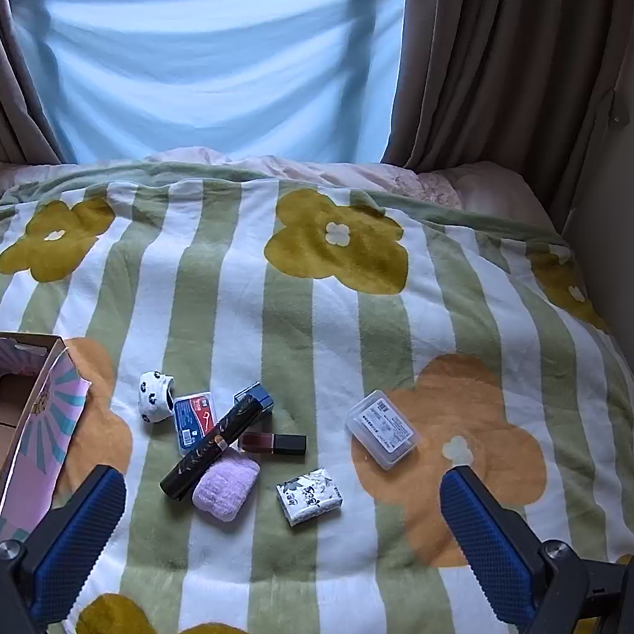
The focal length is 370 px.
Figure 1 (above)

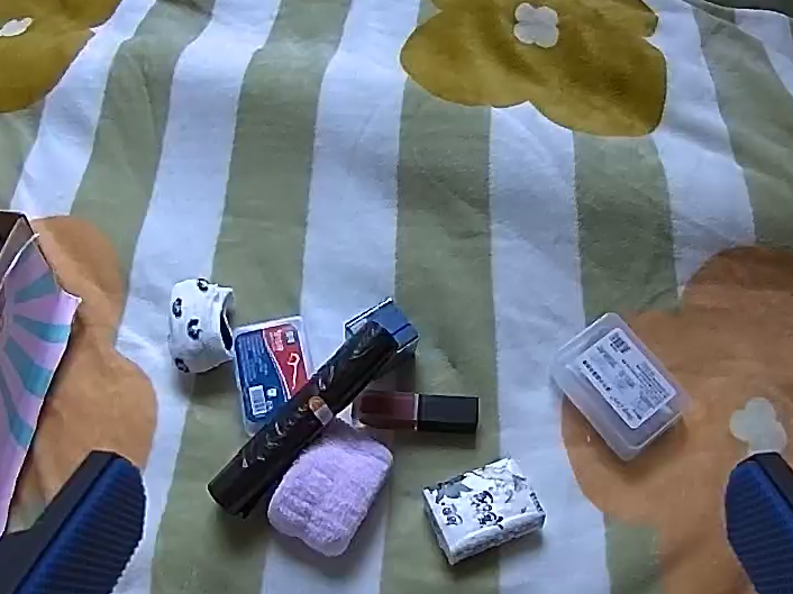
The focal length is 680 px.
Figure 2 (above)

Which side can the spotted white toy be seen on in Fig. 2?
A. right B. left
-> B.
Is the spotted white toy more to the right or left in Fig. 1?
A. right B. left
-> B.
